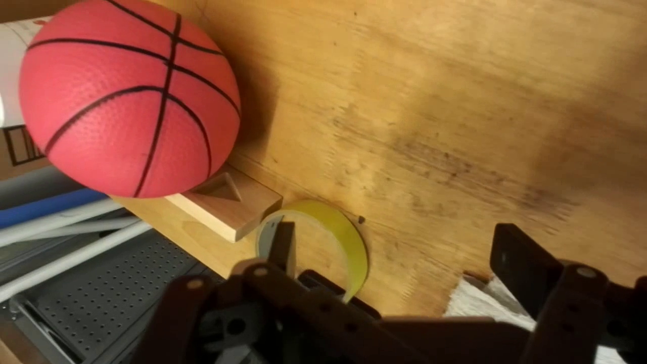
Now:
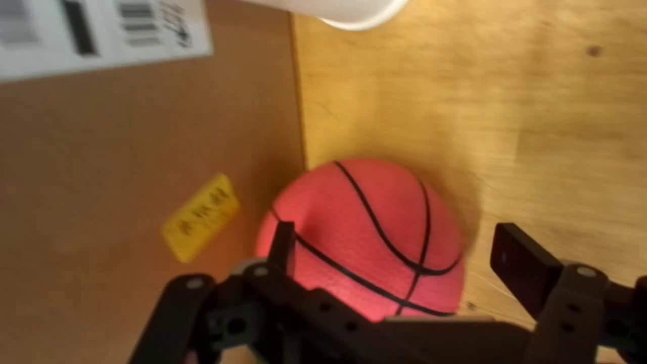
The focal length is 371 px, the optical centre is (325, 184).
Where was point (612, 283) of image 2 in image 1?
on the gripper
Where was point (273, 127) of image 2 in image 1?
out of view
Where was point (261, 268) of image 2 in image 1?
on the gripper
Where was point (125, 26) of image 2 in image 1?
out of view
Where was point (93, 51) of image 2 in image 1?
out of view
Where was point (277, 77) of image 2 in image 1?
out of view
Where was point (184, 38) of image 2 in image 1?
out of view
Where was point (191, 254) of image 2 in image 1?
out of view
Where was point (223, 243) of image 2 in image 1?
out of view
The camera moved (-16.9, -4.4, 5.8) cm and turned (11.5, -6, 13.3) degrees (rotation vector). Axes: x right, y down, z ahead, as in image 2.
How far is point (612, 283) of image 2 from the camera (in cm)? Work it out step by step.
Match in image 1: it moves with the camera, so can't triangulate
Estimated depth: about 11.9 cm
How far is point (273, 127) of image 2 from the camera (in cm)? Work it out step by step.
Match in image 1: out of view, so can't triangulate
Estimated depth: about 24.1 cm
